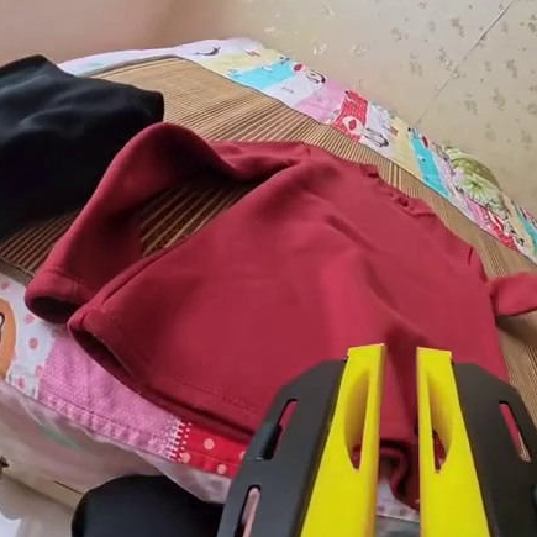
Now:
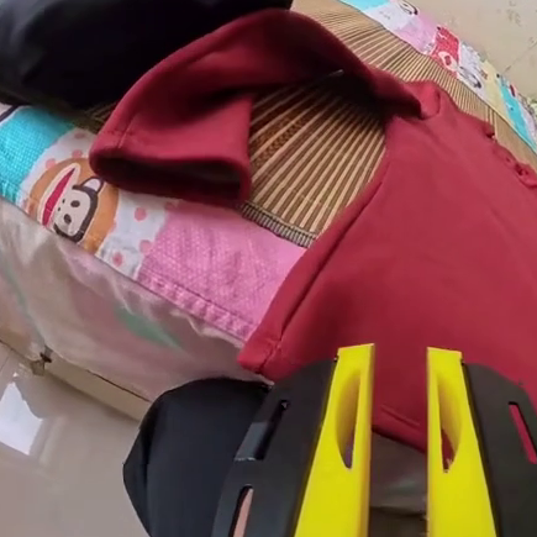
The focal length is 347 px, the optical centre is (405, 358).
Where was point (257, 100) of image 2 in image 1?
[136, 212]
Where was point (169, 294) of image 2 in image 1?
[62, 409]
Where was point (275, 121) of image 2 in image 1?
[152, 230]
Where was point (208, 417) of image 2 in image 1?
[120, 513]
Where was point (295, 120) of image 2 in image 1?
[171, 225]
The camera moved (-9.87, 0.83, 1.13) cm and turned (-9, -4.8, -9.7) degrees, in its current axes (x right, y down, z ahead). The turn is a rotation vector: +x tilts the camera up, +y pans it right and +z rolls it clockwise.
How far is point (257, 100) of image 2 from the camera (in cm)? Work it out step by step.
Same point in image 1: (136, 212)
Lens distortion: too large to triangulate
Depth by eye ≈ 30.9 cm
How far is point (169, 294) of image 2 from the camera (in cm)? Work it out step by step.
Same point in image 1: (62, 409)
Lens distortion: too large to triangulate
Depth by eye ≈ 21.5 cm
